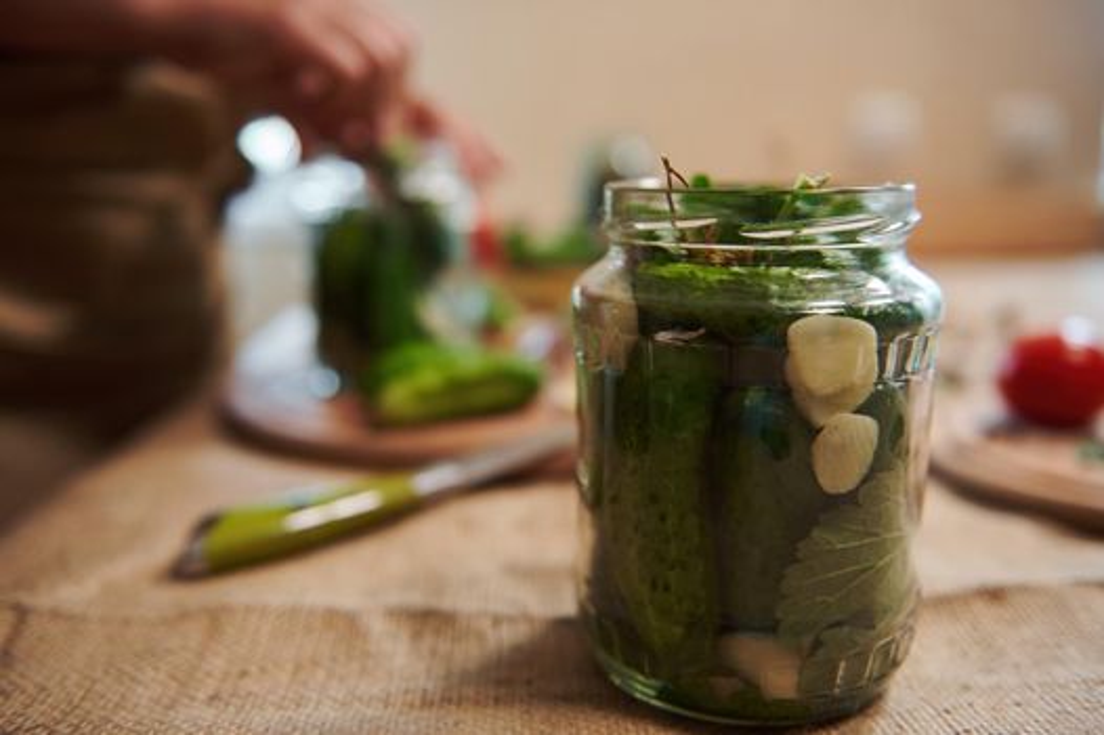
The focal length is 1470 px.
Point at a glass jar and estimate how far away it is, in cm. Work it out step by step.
Position in the image: (754, 446)
Endpoints: (746, 723), (762, 190)
Size in the image = sqrt((762 - 746)^2 + (723 - 190)^2) = 533 px
Real size: about 14.1 cm
Depth = focal length * real size / size in the image = 1470 * 14.1 / 533 = 38.9 cm
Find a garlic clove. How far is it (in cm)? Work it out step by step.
Position in the image: (762, 662)
Endpoints: (720, 637), (796, 685)
Size in the image = sqrt((796 - 720)^2 + (685 - 637)^2) = 90 px
Real size: about 2.4 cm
Depth = focal length * real size / size in the image = 1470 * 2.4 / 90 = 39.2 cm
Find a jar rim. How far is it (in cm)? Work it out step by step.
Position in the image: (756, 215)
Endpoints: (605, 215), (916, 215)
Size in the image = 916 - 605 = 311 px
Real size: about 8.3 cm
Depth = focal length * real size / size in the image = 1470 * 8.3 / 311 = 39.2 cm
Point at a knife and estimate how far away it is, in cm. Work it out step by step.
Position in the image: (349, 505)
Endpoints: (177, 559), (571, 437)
Size in the image = sqrt((571 - 177)^2 + (559 - 437)^2) = 412 px
Real size: about 15.3 cm
Depth = focal length * real size / size in the image = 1470 * 15.3 / 412 = 54.6 cm
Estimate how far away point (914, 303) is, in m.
0.394
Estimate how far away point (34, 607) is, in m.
0.485
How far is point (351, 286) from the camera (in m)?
0.778
